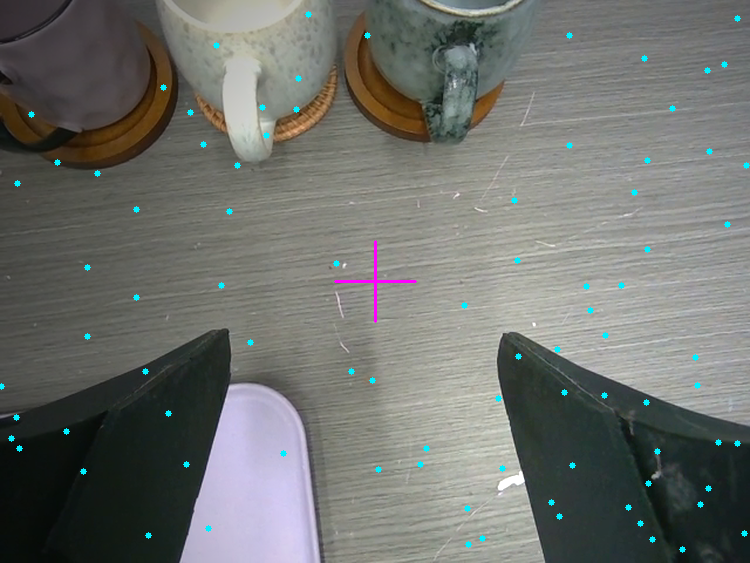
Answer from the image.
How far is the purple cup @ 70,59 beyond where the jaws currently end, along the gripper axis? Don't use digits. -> fifteen centimetres
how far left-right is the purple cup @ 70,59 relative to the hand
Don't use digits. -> fifteen centimetres left
